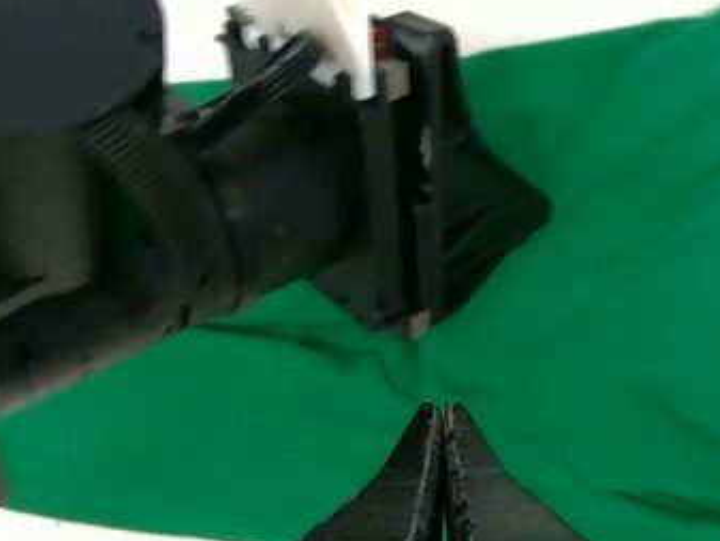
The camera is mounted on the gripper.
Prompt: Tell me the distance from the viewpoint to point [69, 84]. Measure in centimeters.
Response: 15 centimeters.

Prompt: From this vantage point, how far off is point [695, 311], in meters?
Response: 0.32 meters.

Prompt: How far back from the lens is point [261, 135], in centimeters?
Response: 23 centimeters.

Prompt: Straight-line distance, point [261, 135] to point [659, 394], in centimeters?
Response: 19 centimeters.

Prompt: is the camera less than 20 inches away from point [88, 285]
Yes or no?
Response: Yes.

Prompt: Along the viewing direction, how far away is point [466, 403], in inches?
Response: 14 inches.

